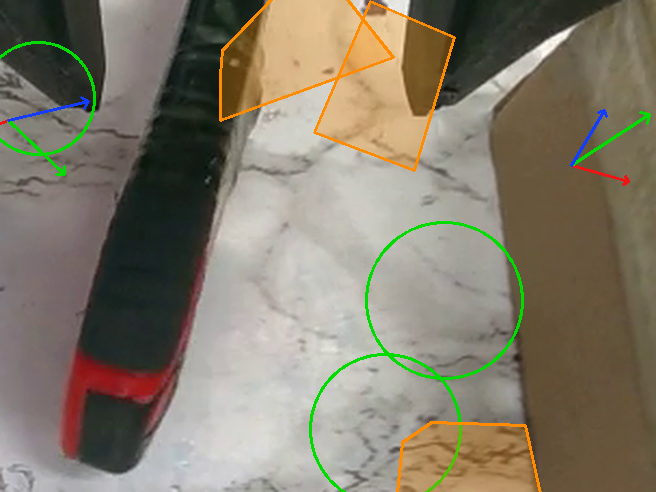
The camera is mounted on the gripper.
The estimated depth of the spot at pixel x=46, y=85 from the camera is 11.9 cm.
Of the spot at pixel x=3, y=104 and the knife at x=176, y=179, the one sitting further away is the spot at pixel x=3, y=104.
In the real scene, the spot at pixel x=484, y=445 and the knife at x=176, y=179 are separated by 9.5 cm, point to point.
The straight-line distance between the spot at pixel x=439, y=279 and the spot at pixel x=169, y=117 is 8.4 cm.
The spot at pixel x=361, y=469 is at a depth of 17.8 cm.
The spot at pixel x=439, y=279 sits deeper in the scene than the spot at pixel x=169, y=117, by 5.7 cm.
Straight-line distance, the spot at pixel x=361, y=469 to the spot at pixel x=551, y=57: 10.7 cm.
